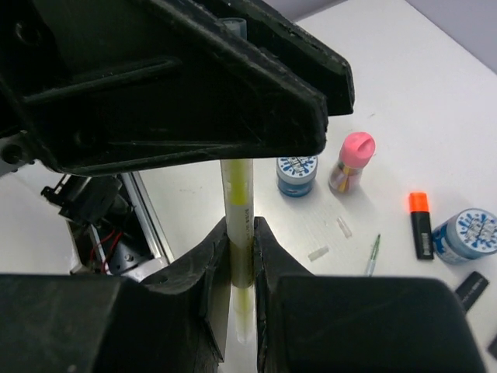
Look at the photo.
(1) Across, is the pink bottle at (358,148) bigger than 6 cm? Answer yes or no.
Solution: no
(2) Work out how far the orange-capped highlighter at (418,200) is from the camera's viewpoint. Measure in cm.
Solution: 47.8
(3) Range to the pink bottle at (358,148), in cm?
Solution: 39.5
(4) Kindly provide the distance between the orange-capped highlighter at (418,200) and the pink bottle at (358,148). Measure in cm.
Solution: 16.5
